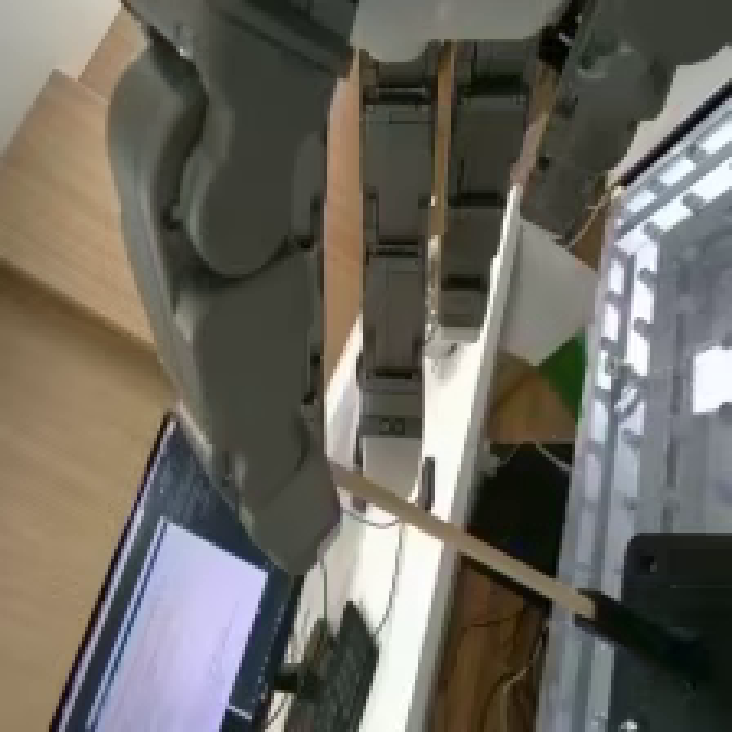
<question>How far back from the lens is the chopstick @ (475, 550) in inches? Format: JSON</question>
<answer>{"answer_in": 7.1}</answer>
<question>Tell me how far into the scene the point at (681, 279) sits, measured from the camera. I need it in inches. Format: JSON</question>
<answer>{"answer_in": 9.4}</answer>
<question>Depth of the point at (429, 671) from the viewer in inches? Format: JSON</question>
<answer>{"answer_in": 19.2}</answer>
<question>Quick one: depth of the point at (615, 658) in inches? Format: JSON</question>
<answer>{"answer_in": 7.3}</answer>
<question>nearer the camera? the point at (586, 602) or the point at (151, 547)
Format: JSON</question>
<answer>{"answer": "point at (586, 602)"}</answer>
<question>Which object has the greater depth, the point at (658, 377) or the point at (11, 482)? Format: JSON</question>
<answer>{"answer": "point at (11, 482)"}</answer>
